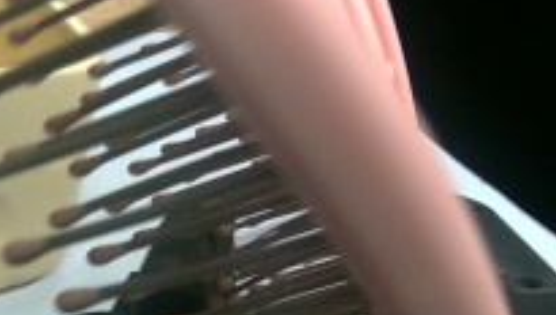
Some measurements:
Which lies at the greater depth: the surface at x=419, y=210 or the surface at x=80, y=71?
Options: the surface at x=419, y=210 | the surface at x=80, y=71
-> the surface at x=80, y=71
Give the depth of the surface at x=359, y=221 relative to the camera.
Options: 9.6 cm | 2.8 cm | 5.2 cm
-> 5.2 cm
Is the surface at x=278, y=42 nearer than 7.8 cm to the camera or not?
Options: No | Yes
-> Yes
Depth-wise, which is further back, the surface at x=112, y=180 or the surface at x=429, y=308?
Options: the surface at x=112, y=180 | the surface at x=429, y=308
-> the surface at x=112, y=180
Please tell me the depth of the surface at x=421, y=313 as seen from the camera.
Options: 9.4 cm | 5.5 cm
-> 5.5 cm
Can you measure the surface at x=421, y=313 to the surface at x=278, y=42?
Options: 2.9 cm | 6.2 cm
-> 2.9 cm
